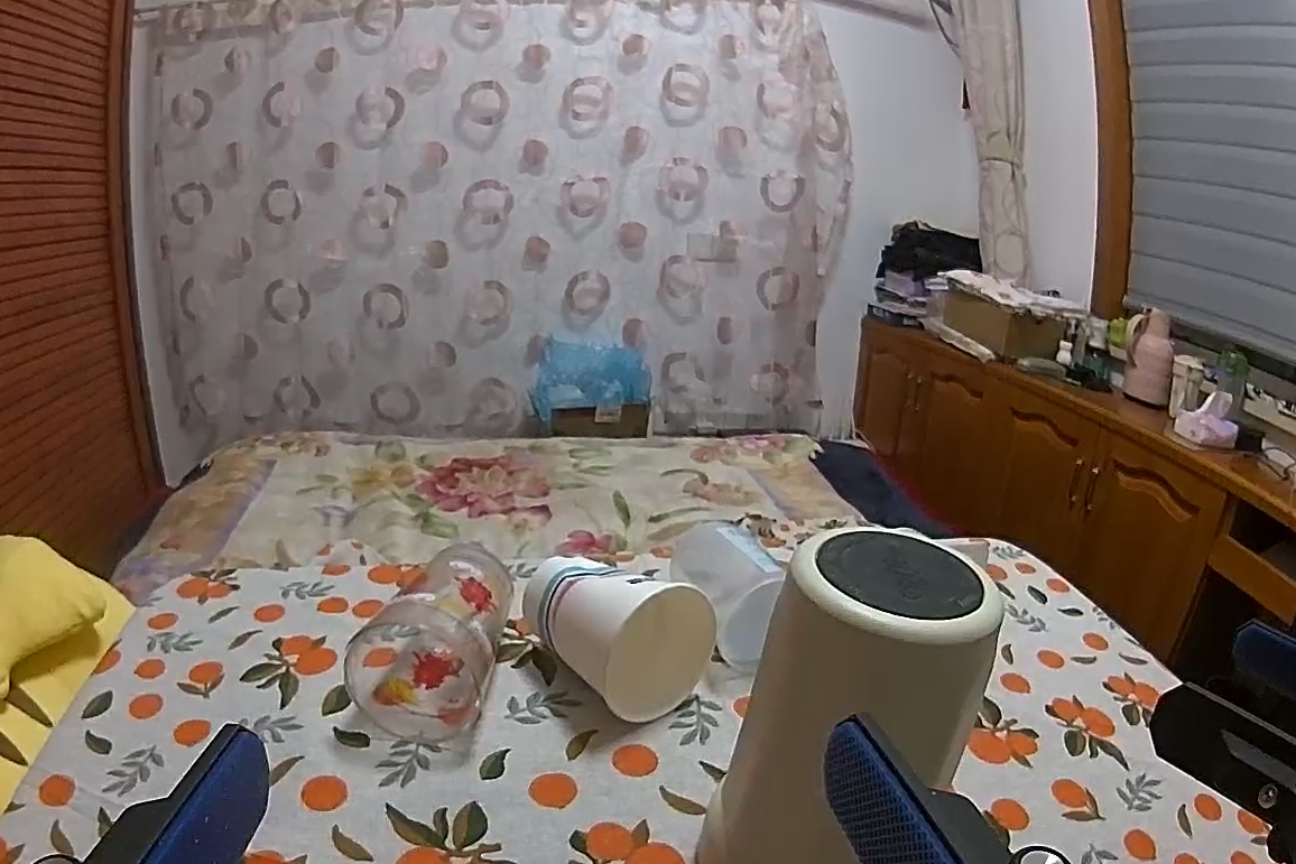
Question: If the white paper cup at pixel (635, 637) were moved halfway toward the yellow plush toy, would it then be left of the yellow plush toy in the camera's view?
Options: yes | no
Answer: no

Question: If a pan meant to centre the yellow plush toy went the wrong way, which edge of the view would the yellow plush toy drift toward, right or left?
Options: right | left
Answer: left

Question: Sorting items by how far they are from the camera, closest first, does the white paper cup come after the yellow plush toy?
Options: no | yes
Answer: no

